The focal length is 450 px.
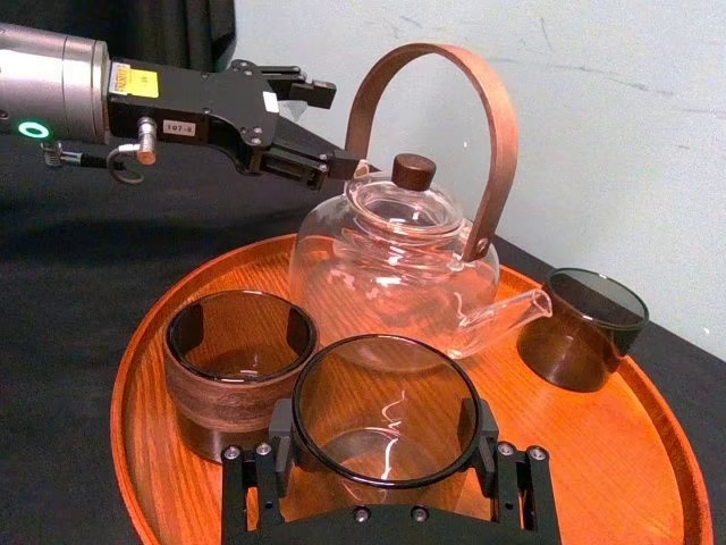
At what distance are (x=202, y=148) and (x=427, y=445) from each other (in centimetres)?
53.3

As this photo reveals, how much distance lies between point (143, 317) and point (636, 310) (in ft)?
1.080

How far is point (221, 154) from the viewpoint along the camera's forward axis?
0.586m

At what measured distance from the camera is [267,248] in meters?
0.375

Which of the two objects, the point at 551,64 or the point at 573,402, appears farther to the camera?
the point at 551,64

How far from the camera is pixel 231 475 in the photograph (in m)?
0.145

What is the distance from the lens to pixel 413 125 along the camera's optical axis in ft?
1.915

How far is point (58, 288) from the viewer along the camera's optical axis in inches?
12.35

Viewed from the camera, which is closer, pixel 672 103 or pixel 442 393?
pixel 442 393

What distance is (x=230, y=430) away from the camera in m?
0.197

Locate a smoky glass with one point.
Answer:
[383,397]

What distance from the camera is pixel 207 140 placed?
0.931 ft

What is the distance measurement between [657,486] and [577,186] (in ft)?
0.951

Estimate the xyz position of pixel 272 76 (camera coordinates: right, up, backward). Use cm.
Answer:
(-6.7, 14.8, -32.4)

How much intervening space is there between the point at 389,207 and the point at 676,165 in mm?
275

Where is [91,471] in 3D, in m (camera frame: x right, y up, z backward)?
(-0.129, -0.090, -0.208)

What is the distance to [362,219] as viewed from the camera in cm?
27.2

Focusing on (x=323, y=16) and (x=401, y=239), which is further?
(x=323, y=16)
